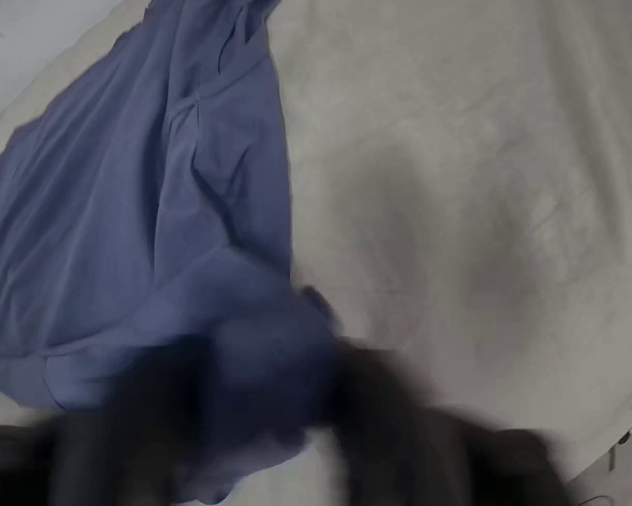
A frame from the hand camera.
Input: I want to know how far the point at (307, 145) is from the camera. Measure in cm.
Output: Somewhere near 15.4 cm.
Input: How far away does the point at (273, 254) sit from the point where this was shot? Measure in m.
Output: I'd say 0.139 m.
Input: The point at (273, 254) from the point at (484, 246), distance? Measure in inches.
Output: Roughly 3.8 in.
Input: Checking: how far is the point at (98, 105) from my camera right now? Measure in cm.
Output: Maybe 22.6 cm.
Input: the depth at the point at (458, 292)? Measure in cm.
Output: That's 11.6 cm.
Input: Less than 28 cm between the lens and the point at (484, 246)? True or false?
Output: true
